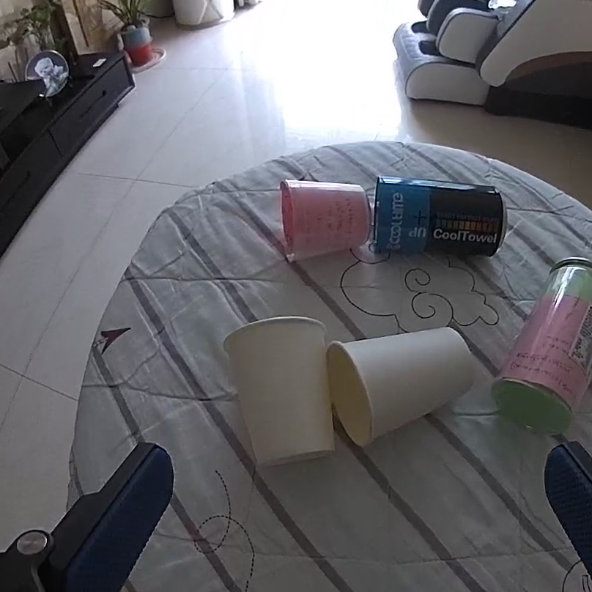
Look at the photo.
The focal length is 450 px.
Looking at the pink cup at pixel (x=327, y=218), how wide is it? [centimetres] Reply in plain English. Looks like 7.4cm.
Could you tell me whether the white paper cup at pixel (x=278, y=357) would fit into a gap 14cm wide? Yes
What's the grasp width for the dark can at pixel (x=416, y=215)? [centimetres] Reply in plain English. Best guess: 5.9cm.
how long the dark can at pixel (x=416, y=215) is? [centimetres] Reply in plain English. I'd guess 11.1cm.
